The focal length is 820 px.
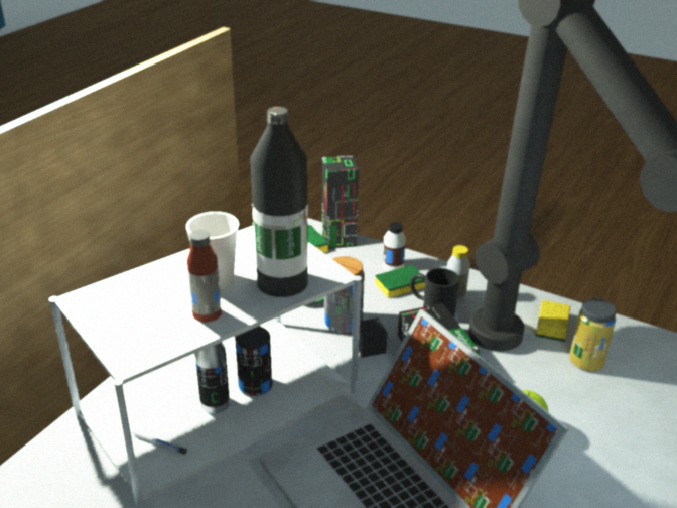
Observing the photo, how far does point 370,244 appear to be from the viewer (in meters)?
1.971

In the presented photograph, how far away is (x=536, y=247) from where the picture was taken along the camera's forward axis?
5.137ft

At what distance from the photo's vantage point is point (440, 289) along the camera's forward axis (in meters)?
1.675

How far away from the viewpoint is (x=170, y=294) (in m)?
1.347

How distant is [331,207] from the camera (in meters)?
1.889

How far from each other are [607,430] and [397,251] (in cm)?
60.0

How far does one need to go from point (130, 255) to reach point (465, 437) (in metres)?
0.907

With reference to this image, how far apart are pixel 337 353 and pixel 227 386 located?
0.267 meters

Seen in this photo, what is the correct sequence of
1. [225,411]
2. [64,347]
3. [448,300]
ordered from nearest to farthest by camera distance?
1. [64,347]
2. [225,411]
3. [448,300]

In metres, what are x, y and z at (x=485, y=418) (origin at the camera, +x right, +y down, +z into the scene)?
(0.231, 0.260, 1.302)

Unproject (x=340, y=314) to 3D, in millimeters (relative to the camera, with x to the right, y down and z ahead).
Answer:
(3, 123, 1652)

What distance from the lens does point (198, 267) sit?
1229 mm

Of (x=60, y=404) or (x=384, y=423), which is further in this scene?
(x=60, y=404)

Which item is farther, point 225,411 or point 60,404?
point 60,404

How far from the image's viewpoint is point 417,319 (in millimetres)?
1439

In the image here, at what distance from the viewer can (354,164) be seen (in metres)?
1.869

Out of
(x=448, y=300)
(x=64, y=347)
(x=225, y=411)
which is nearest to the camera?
(x=64, y=347)

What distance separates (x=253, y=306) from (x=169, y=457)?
0.996ft

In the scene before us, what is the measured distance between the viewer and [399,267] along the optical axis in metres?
1.869

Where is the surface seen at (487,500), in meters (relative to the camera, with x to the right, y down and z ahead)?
(0.228, 0.379, 1.271)

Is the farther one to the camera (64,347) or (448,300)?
(448,300)

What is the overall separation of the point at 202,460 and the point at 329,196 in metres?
0.724

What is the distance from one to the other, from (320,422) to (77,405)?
44.2 cm
